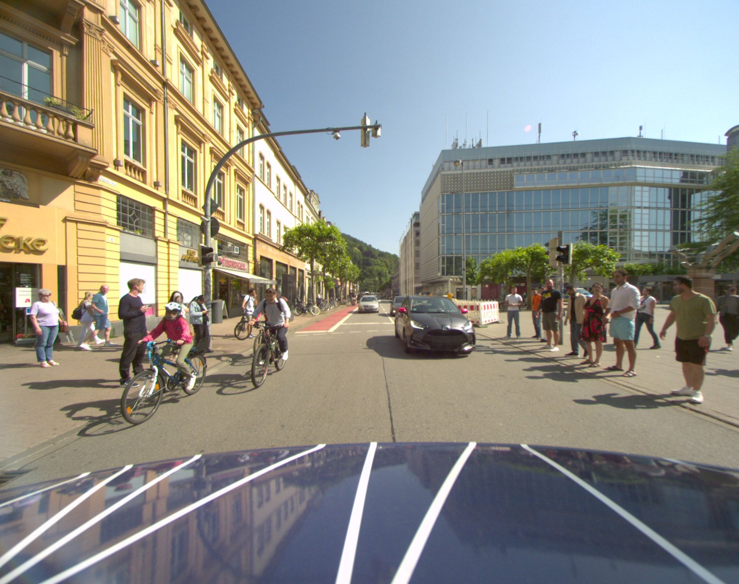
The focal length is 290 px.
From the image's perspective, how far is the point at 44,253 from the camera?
8719mm

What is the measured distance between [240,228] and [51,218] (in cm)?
1195

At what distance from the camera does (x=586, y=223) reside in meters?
55.0

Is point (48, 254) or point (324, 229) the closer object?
point (48, 254)

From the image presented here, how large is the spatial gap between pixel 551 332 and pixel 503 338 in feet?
10.4

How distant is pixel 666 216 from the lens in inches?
2134

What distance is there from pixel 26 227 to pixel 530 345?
15209 millimetres

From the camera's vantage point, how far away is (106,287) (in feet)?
33.2

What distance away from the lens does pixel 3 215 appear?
8.12 m

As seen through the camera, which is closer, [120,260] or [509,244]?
[120,260]

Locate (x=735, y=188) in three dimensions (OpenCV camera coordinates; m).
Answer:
(46.12, -12.98, 36.19)

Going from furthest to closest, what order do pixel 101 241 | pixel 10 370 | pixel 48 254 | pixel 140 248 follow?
pixel 140 248, pixel 101 241, pixel 48 254, pixel 10 370

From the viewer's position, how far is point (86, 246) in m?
9.51

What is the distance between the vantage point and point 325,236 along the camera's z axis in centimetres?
2212

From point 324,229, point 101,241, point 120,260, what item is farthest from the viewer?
point 324,229

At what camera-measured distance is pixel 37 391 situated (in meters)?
5.20

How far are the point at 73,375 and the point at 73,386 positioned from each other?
1048mm

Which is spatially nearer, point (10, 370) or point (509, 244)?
point (10, 370)

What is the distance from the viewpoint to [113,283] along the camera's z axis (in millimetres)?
10382

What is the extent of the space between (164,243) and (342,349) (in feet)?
31.9

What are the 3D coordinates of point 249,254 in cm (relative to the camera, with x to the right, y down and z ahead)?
(-876, -270, 2166)

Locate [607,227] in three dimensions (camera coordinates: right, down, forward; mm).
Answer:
(44905, -11966, 54482)

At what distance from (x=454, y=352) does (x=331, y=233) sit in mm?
16257
